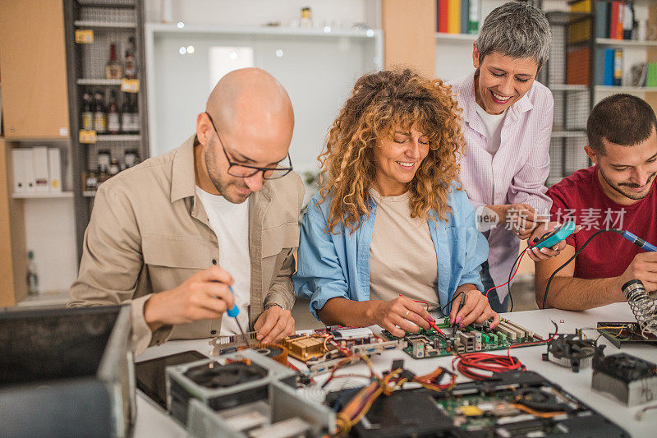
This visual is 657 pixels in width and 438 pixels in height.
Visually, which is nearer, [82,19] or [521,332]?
[521,332]

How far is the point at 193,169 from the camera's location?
1.54 m

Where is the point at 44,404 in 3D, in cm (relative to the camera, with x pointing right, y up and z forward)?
(-40, -26, 73)

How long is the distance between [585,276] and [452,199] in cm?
60

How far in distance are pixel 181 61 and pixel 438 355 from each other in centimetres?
343

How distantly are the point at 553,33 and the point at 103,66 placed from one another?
151 inches

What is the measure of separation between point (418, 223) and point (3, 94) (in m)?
3.24

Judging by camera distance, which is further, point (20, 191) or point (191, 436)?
point (20, 191)

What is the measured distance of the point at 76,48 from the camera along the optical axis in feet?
12.6

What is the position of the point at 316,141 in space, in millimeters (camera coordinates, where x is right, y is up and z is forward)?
(-101, 654, 4344)

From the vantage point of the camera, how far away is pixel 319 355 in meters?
1.28

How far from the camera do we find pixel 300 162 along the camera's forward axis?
14.1 feet

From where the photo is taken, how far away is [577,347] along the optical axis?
1.27m

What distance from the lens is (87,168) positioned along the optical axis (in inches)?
158

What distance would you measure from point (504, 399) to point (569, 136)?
14.1 feet

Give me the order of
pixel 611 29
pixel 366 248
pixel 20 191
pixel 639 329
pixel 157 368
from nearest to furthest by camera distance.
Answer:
pixel 157 368 → pixel 639 329 → pixel 366 248 → pixel 20 191 → pixel 611 29

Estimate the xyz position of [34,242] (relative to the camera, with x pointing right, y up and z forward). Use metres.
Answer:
(-2.38, -0.19, 4.14)

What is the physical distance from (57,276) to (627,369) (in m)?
4.21

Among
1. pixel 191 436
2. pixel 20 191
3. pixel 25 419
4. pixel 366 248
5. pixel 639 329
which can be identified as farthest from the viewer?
pixel 20 191

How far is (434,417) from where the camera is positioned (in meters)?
0.93

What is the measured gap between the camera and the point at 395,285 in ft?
5.90

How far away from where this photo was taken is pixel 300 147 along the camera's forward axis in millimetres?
4312

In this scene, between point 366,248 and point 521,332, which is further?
point 366,248
